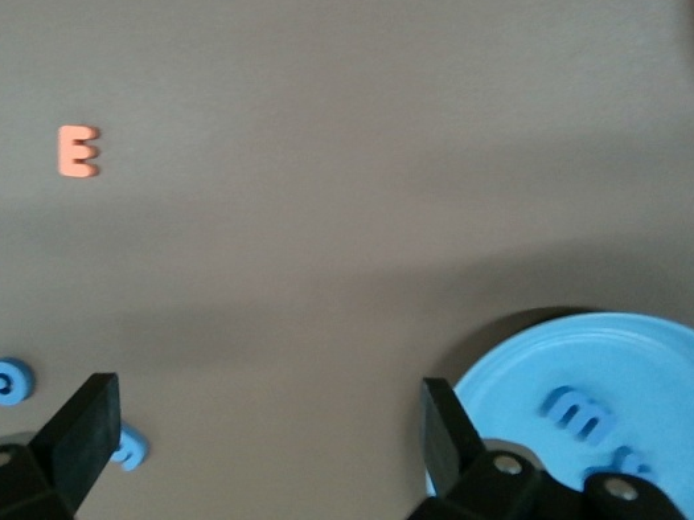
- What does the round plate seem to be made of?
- It seems to be made of plastic.
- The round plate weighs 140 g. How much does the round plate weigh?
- The round plate weighs 140 g.
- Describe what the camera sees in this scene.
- The camera looks down at a plain grey surface with a light blue round plate at the lower right, holding a couple of blue letter-like pieces. An orange letter-shaped piece lies at the upper left, and more blue pieces are near the left edge. Black gripper parts reach in from the bottom.
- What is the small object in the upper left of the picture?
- An orange letter E
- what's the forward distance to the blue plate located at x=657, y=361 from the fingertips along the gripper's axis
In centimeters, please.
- 13 cm
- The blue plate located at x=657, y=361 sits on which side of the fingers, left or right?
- right
